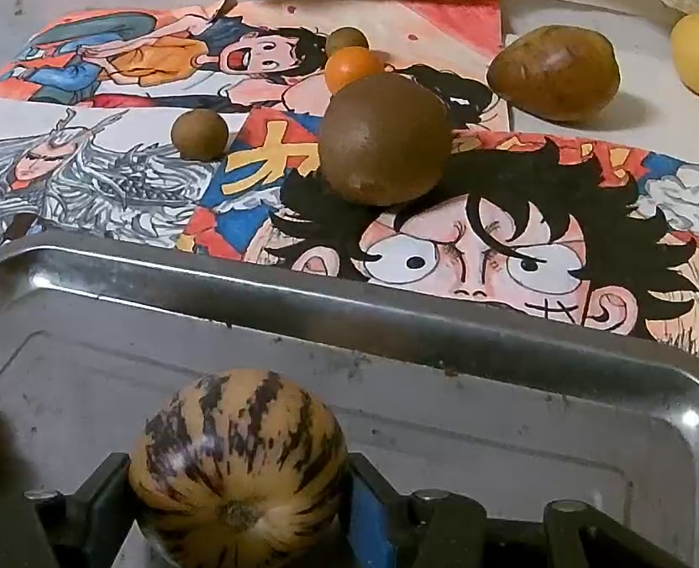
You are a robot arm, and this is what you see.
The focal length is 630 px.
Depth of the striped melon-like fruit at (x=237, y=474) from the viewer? That's 11.8 centimeters.
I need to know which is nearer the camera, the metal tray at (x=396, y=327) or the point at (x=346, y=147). The metal tray at (x=396, y=327), by the look of it.
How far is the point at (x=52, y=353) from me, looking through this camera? Somewhere near 21.2 centimeters.
